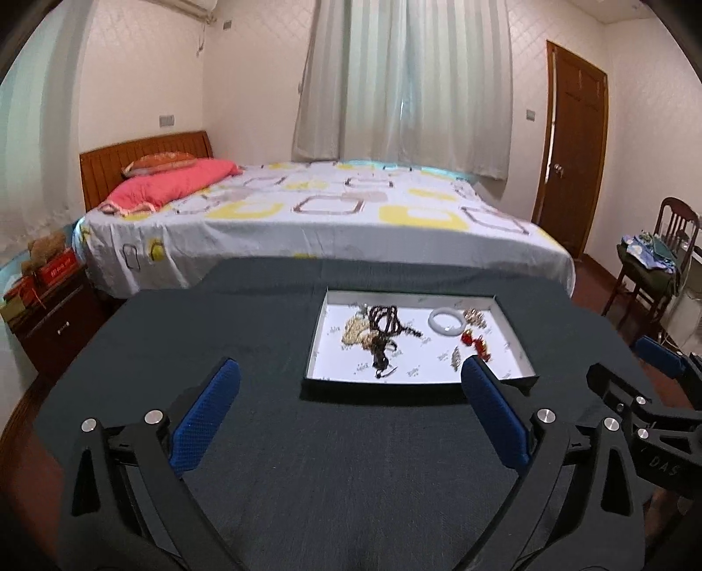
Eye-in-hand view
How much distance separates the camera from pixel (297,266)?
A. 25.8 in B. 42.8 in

A.

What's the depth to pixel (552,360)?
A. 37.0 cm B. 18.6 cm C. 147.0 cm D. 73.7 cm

A.

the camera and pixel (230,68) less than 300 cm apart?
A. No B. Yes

B.

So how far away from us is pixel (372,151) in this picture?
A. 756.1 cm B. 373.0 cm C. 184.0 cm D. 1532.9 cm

C.

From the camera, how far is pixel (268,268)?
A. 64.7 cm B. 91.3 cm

A.

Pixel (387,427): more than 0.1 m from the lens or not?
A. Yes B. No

A.

